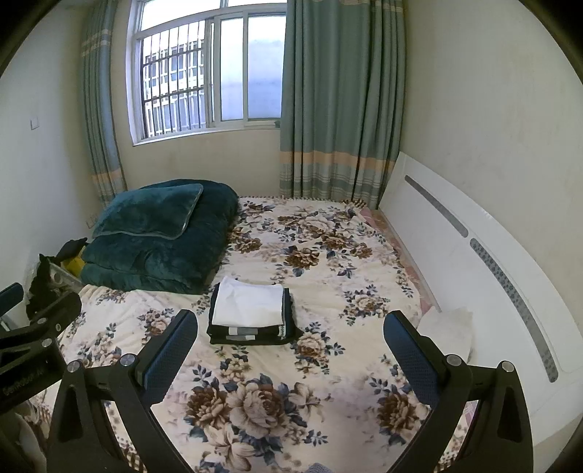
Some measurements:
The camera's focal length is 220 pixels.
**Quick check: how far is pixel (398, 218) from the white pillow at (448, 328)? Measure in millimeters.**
approx. 844 millimeters

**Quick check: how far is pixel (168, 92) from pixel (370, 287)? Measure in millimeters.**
approx. 2120 millimeters

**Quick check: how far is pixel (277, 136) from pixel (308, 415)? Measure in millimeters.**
approx. 1614 millimeters

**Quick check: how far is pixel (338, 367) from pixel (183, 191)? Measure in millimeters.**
approx. 1073 millimeters

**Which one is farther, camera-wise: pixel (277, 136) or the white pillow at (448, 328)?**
pixel (277, 136)

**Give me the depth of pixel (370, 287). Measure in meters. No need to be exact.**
approx. 0.92 meters

